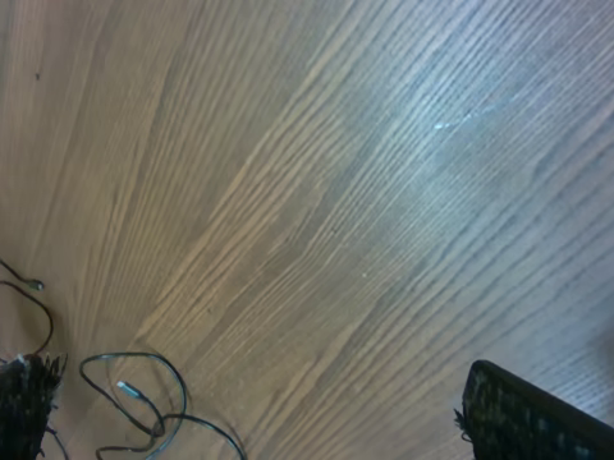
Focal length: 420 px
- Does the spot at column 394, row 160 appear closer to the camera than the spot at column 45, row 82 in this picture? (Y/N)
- Y
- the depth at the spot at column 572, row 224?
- 269 mm
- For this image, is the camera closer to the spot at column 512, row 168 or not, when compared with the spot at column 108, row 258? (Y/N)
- Y
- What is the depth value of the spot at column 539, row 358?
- 298 mm
